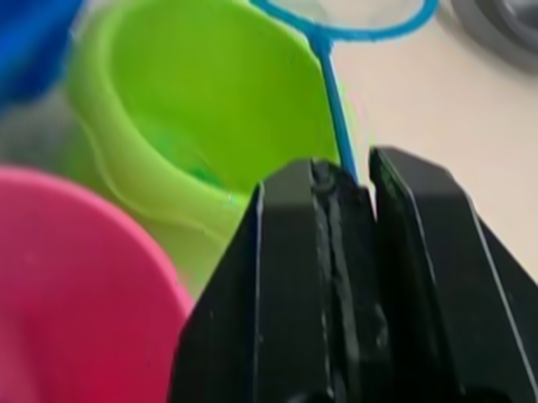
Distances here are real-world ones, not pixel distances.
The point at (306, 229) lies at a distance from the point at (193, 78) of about 243 millimetres.
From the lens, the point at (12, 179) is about 204 millimetres away.
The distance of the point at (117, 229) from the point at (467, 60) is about 432 millimetres.
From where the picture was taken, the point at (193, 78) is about 302 millimetres away.
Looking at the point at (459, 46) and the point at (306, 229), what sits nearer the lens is the point at (306, 229).
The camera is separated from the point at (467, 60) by 569 millimetres.
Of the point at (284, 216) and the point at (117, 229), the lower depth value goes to the point at (284, 216).
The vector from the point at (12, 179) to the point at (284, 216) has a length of 153 millimetres.
